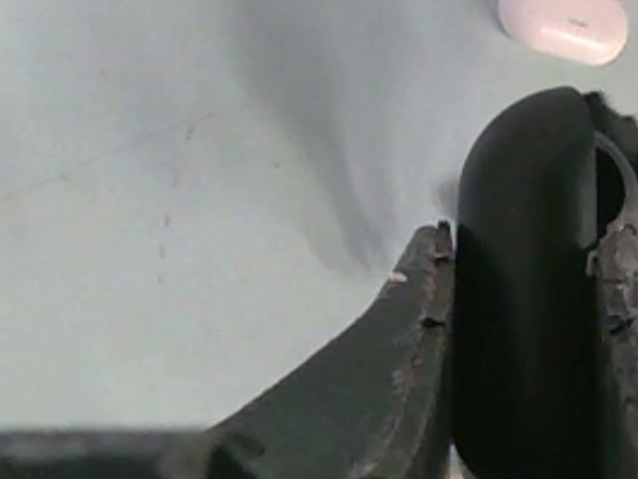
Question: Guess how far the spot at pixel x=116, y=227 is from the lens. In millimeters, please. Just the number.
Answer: 400

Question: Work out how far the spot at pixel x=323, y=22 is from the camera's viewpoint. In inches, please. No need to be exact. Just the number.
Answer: 17

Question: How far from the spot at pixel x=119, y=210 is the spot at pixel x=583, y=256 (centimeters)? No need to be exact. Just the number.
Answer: 29

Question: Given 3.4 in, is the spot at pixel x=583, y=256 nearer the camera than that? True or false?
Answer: false

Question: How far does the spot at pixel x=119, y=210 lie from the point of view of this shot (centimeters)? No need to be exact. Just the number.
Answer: 40

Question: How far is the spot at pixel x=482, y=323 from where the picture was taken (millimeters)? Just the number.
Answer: 135

